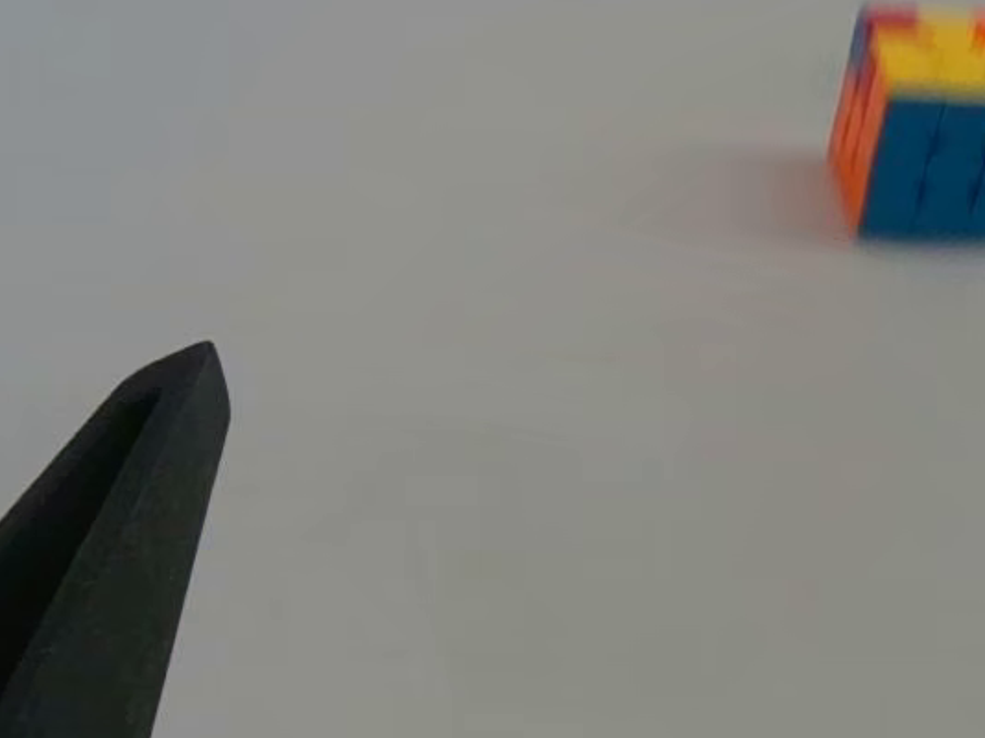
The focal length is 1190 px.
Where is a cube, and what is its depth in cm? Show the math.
Position in the image: (947, 100)
Opposite edges: (937, 238), (953, 10)
Apparent size = √((953 - 937)² + (238 - 10)²) = 229 px
Actual size ≈ 7.6 cm
Distance from the camera = focal length × actual size / apparent size = 1190 × 7.6 / 229 = 39.5 cm
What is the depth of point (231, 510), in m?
0.297
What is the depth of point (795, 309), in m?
0.370
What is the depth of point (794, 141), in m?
0.445
